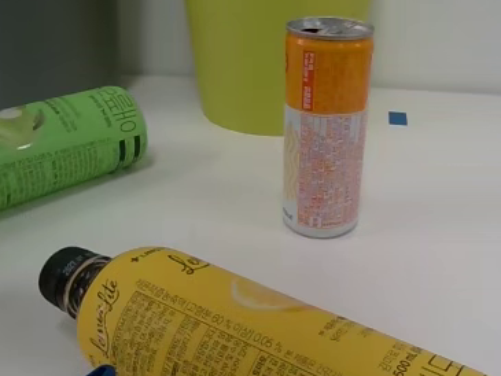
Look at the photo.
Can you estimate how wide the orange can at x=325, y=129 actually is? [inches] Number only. 2.0
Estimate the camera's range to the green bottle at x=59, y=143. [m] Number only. 0.368
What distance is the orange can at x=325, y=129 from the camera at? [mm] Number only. 318
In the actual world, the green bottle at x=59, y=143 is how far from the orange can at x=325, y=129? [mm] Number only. 189
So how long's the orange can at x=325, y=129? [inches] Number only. 5.4
